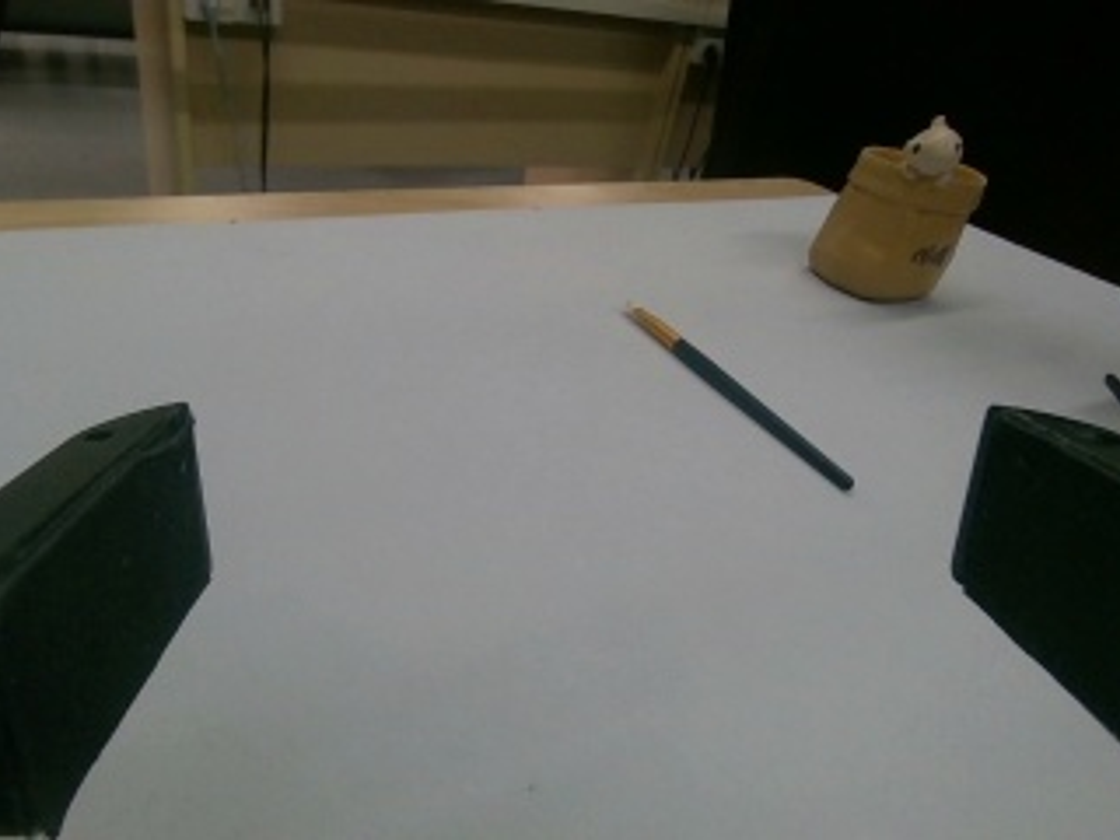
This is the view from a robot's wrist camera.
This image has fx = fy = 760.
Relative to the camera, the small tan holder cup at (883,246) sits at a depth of 17.4 inches.
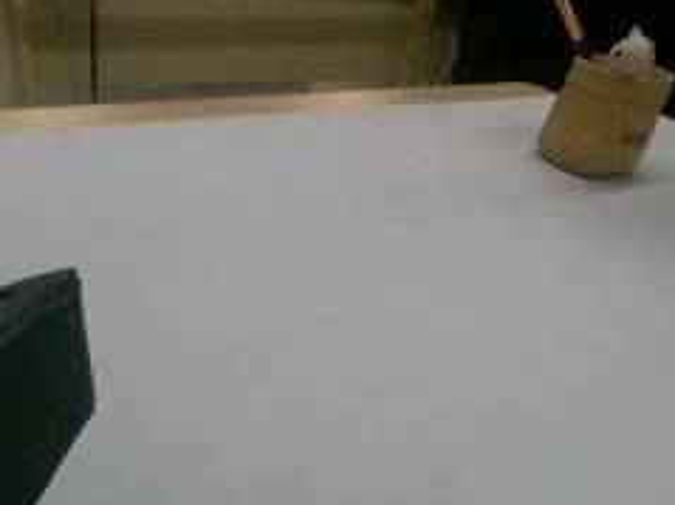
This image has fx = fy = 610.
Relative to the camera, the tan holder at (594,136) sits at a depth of 17.5 inches.
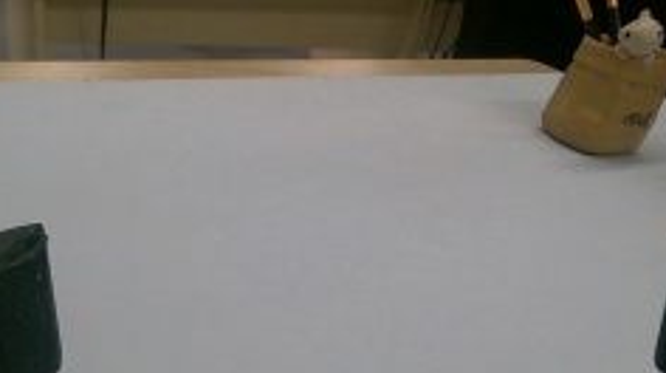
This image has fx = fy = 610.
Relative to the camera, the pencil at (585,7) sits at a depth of 18.0 inches.
